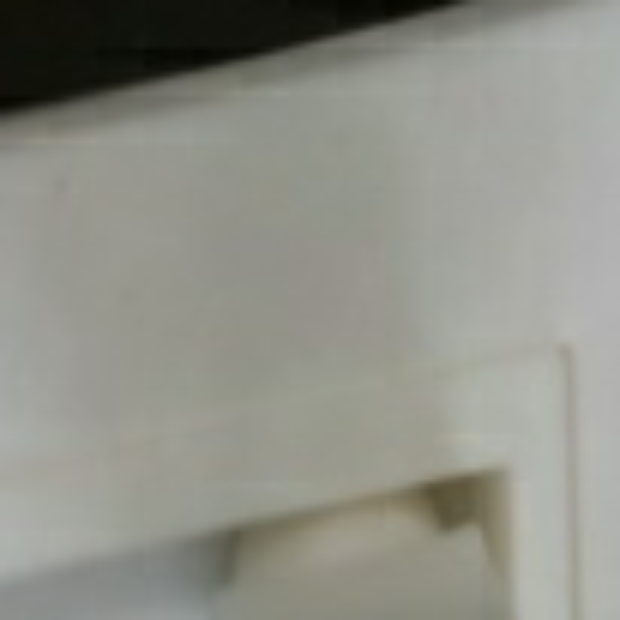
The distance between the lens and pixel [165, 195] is 10 centimetres.
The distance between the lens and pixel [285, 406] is 11 centimetres.
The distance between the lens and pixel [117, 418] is 10 centimetres.
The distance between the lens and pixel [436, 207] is 10 centimetres.
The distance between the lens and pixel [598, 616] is 11 centimetres.
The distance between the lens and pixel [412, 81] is 10 centimetres.
